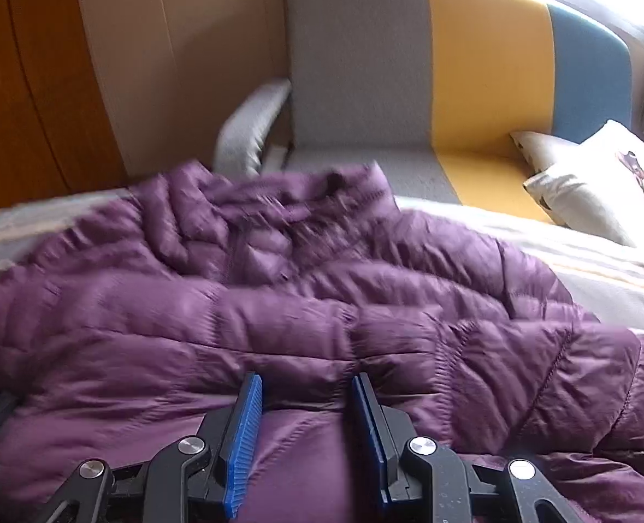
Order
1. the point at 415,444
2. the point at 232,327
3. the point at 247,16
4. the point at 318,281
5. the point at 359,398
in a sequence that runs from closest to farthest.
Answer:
the point at 415,444 < the point at 359,398 < the point at 232,327 < the point at 318,281 < the point at 247,16

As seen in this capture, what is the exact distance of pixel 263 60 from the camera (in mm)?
1042

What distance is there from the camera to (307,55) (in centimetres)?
75.0

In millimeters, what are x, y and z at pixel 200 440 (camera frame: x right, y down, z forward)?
(-31, 45, 72)

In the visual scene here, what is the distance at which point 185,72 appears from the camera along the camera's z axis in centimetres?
108.0

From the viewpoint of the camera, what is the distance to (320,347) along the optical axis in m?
0.12

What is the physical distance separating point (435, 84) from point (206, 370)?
0.88 meters

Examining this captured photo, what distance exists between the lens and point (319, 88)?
0.79 m

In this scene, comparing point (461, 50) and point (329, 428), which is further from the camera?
point (461, 50)

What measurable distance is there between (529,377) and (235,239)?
17.3 cm

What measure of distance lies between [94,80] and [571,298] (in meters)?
1.66

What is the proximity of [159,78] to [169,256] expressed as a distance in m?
1.30

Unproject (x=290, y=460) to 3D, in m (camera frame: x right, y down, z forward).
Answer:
(-0.009, 0.058, 0.087)

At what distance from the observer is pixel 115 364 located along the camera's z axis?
0.340ft

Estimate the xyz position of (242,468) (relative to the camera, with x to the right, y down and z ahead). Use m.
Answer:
(-0.020, 0.053, 0.073)

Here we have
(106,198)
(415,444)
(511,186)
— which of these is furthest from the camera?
(511,186)

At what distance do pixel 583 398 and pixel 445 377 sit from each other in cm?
7.2

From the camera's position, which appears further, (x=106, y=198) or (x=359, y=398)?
(x=106, y=198)

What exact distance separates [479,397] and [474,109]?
0.87 m

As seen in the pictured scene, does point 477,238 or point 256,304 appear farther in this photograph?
point 477,238

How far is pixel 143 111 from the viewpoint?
119.9 cm

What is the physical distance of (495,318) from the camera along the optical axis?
153mm

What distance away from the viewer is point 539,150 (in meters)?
0.67
